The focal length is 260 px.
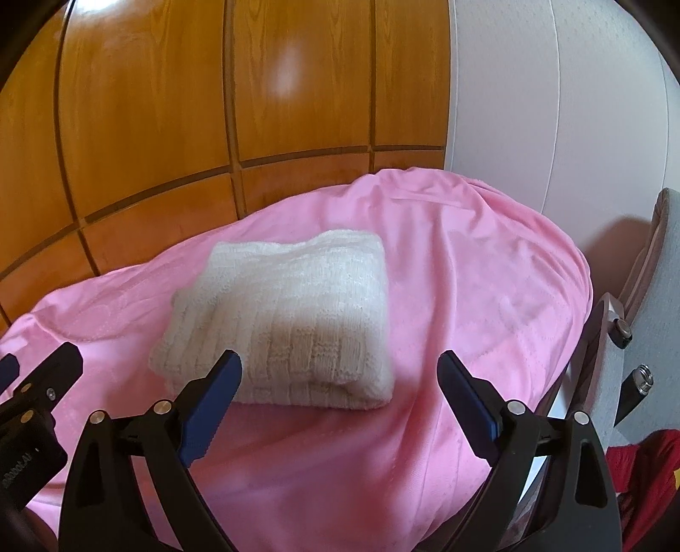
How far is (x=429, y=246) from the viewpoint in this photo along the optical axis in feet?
1.610

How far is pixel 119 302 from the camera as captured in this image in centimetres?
33.3

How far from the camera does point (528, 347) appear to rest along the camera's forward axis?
28.7 centimetres

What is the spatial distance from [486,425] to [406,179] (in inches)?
31.28

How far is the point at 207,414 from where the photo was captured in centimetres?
7.1

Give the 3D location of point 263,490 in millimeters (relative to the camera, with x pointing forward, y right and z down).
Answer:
(164, -64, 172)

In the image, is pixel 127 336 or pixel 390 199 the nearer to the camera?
pixel 127 336

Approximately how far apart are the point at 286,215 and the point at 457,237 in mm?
383

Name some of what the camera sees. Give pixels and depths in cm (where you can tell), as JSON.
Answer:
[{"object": "pink blanket", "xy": [468, 276], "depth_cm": 41.6}, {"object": "white wall", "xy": [553, 106]}, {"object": "grey chair", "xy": [655, 305]}, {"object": "red cloth", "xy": [646, 471]}]

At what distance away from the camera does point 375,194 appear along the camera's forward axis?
0.664 metres

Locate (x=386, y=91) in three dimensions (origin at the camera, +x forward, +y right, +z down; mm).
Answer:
(635, 143, -594)

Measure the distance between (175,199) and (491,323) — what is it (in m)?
0.663

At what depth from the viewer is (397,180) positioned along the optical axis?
29.15 inches

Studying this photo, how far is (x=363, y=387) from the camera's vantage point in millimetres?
219

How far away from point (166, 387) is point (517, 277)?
57.9cm

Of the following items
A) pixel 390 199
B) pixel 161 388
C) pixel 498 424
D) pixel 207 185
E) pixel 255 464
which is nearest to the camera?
pixel 498 424

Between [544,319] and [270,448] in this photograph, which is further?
[544,319]

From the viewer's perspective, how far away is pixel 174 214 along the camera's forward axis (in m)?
0.510
